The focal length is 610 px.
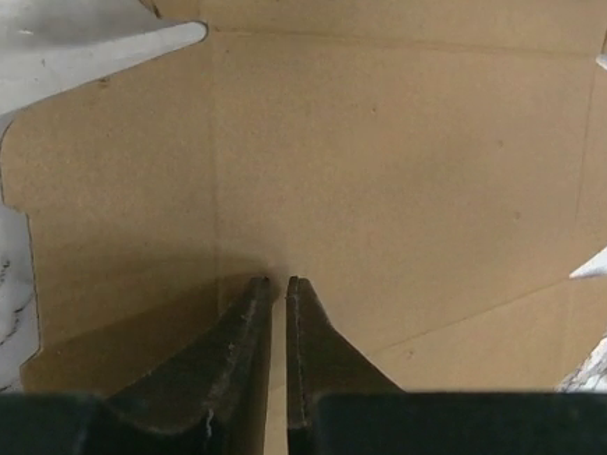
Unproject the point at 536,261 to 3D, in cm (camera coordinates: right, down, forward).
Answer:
(9.2, 1.3, 23.9)

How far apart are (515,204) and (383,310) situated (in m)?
0.071

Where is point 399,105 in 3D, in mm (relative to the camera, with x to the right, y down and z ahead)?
(28, -35, 173)

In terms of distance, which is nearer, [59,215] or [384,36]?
[59,215]

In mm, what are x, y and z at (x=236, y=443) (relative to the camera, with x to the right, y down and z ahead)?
(-9, 29, 82)

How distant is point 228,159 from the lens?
0.466ft

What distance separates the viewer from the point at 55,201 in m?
0.119

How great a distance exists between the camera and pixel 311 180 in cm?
15.9

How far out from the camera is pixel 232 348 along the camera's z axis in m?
0.098

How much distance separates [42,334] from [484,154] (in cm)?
14.7

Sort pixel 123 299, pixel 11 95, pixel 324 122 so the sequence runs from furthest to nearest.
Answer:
1. pixel 324 122
2. pixel 123 299
3. pixel 11 95

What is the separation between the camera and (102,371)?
0.436 ft

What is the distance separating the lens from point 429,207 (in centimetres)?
19.1

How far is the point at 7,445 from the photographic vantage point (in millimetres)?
33

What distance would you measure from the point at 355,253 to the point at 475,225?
0.056 meters

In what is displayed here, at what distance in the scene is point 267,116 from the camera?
0.480 ft

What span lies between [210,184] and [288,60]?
3.6 cm

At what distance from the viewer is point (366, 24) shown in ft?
0.523

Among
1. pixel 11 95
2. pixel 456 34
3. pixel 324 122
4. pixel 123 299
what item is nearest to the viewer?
pixel 11 95

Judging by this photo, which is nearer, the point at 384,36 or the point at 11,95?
the point at 11,95

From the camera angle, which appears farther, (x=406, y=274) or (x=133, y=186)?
(x=406, y=274)

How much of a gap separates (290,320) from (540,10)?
0.151 metres

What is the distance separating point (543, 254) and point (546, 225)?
12 mm
